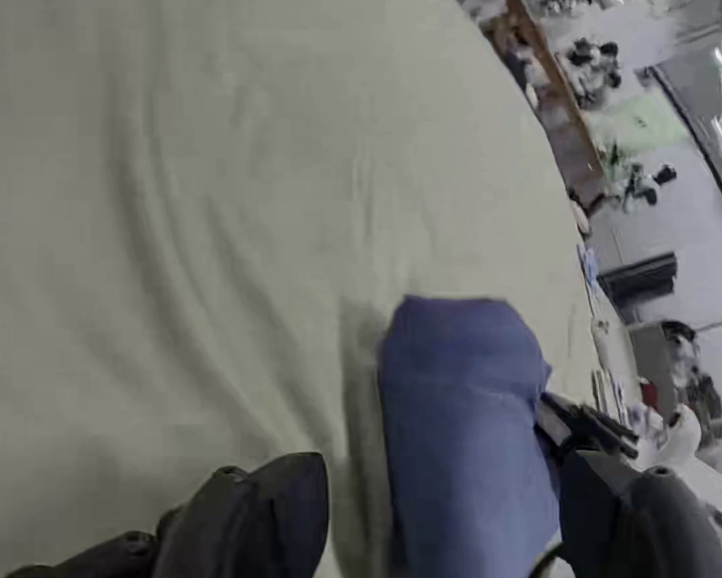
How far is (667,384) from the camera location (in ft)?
8.79

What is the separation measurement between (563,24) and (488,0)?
11.925 ft

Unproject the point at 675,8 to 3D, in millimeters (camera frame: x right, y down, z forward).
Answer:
(4864, -4784, 3560)

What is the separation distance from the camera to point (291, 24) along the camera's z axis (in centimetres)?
20.8

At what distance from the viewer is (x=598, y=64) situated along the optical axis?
322.8 centimetres

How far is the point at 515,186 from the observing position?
20.54 inches

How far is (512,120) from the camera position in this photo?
722 mm

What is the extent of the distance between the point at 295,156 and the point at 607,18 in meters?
7.47

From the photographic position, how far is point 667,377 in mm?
2688

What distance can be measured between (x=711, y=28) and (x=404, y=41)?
7872mm

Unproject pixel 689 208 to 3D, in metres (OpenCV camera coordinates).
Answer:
(4.255, -1.103, 3.607)

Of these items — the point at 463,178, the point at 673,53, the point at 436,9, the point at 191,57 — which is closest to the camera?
the point at 191,57

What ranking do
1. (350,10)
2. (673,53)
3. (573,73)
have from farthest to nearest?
(673,53) → (573,73) → (350,10)

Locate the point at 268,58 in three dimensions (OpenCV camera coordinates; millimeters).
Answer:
(-57, -125, 183)

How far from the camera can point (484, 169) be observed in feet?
1.38

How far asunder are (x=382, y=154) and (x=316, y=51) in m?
0.09

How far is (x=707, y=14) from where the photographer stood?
3333mm

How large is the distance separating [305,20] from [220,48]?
9.7 cm

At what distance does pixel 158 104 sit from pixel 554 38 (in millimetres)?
5051

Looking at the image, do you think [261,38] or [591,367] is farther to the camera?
[591,367]

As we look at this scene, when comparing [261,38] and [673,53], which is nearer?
[261,38]

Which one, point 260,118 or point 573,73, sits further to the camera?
point 573,73

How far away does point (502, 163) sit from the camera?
1.656 ft
